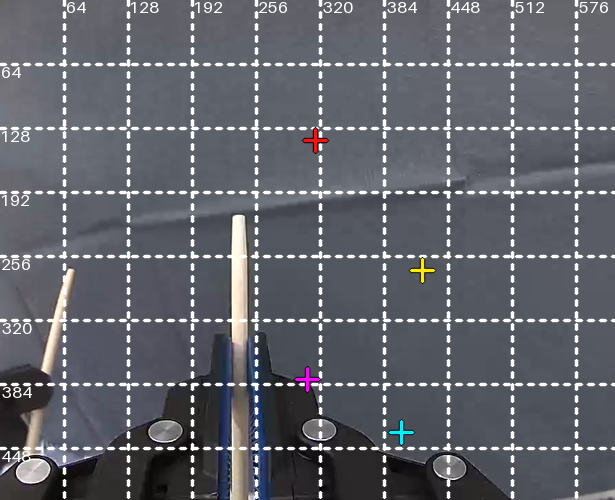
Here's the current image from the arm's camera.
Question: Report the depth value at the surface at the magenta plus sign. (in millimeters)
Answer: 293 millimeters

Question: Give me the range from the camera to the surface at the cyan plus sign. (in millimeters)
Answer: 296 millimeters

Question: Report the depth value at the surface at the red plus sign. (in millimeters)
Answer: 217 millimeters

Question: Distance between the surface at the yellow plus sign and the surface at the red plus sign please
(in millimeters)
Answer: 92 millimeters

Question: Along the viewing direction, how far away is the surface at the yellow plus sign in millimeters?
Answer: 233 millimeters

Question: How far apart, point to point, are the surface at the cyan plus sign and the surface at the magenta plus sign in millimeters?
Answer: 86 millimeters

